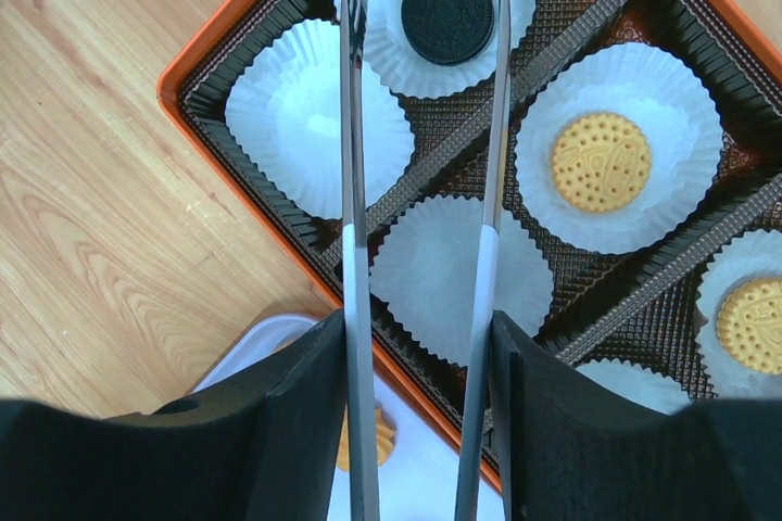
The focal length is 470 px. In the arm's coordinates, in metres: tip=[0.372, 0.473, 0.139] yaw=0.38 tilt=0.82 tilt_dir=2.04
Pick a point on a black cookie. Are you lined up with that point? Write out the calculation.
Black cookie: pixel (448, 24)
Spot straight below the gripper: (445, 287)
Gap right in the image ≈ 0.001 m
Gap up in the image ≈ 0.130 m
Image right, in the arm's axes = (cos(yaw), sin(yaw)) = (cos(0.38), sin(0.38)) = (0.929, 0.371)
Image up, in the arm's axes = (-sin(yaw), cos(yaw)) = (-0.371, 0.929)
Move = gap right * image right + gap up * image up = 0.001 * (0.929, 0.371) + 0.130 * (-0.371, 0.929) = (-0.047, 0.121) m
New position = tip + move = (0.372, 0.473) + (-0.047, 0.121) = (0.325, 0.594) m
Length of the move = sqrt((-0.047)^2 + 0.121^2) = 0.130 m
Lined up (within 0.02 m)? 0.130 >= 0.02, so no
